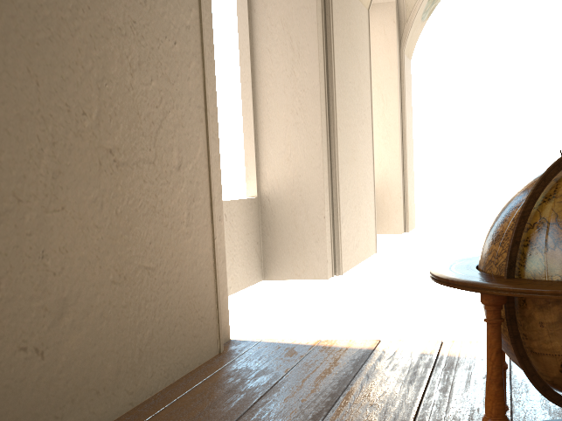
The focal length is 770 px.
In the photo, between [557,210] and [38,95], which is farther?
[38,95]

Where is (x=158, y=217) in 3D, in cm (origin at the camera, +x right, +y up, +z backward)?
(-81, -5, -519)

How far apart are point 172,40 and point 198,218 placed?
1.29 metres

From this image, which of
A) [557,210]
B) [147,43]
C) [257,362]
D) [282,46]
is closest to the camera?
[557,210]

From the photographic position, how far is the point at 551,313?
8.26 ft

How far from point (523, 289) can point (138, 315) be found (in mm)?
2991

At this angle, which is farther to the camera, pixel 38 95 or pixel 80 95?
pixel 80 95

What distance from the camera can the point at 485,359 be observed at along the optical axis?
550 centimetres

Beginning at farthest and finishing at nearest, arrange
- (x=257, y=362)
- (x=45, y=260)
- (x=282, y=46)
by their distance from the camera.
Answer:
(x=282, y=46) → (x=257, y=362) → (x=45, y=260)

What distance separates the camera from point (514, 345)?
2.61 metres

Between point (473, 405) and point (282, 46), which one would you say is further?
point (282, 46)

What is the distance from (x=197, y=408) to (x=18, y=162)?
6.00ft

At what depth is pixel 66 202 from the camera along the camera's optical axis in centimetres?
413

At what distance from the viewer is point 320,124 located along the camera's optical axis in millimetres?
10270

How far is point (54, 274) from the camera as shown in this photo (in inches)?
157

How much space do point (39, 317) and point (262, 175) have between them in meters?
6.83

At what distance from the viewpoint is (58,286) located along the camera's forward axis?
4.01 metres

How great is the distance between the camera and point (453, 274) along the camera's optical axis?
2.76 metres

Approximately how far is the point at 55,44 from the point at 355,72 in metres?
8.52

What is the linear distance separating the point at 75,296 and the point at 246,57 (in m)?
6.76

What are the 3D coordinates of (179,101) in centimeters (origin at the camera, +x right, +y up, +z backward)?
(-72, 77, -561)

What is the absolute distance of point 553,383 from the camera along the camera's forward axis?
2699 millimetres

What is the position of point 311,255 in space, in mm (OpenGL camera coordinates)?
(412, -607, -10388)
